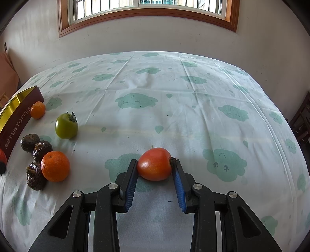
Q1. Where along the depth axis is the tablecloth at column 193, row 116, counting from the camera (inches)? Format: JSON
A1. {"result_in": 7.2}

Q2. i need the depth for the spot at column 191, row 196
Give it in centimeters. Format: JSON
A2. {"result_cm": 7.0}

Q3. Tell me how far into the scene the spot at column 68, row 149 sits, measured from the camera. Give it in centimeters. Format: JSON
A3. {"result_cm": 13.5}

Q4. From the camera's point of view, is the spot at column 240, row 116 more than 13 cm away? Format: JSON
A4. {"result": true}

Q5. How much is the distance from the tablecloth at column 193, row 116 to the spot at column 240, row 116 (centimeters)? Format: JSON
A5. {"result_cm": 10.5}

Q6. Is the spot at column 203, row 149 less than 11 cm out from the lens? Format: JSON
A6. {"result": false}

